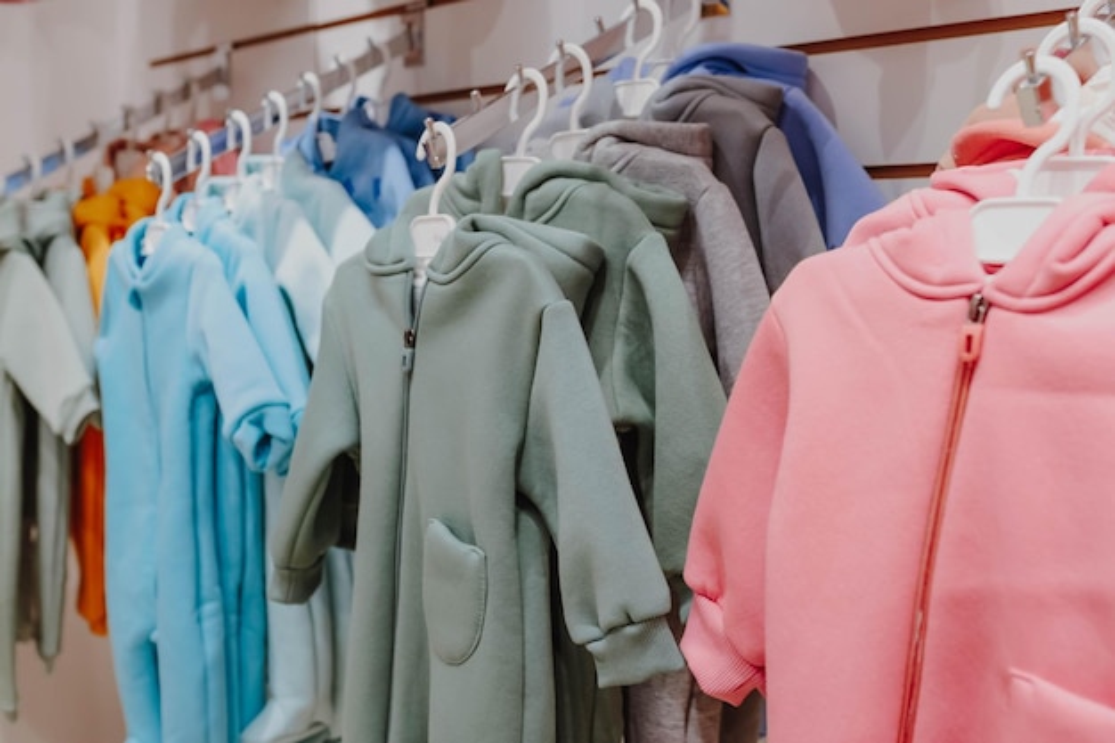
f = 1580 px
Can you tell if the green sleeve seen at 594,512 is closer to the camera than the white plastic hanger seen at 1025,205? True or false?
False.
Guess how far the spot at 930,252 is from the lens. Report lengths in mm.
It's roughly 872 mm from the lens.
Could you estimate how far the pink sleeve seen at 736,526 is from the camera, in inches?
I'd estimate 37.7 in.
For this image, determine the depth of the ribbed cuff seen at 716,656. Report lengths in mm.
Its depth is about 978 mm.
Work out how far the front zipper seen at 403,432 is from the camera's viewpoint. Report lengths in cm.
I'd say 115.2 cm.
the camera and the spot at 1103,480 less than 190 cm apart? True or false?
True.
